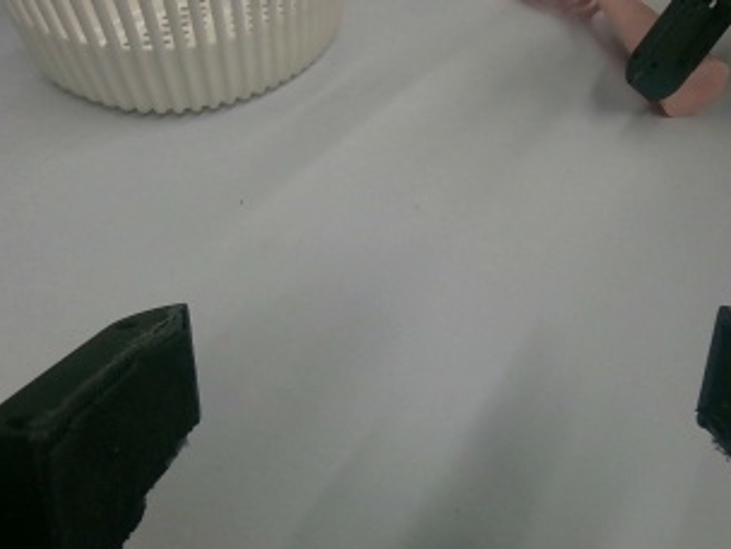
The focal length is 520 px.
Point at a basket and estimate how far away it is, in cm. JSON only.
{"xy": [174, 46], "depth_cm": 19.5}
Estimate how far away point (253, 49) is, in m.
0.213
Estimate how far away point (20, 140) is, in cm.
20.7
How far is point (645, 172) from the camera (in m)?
0.233
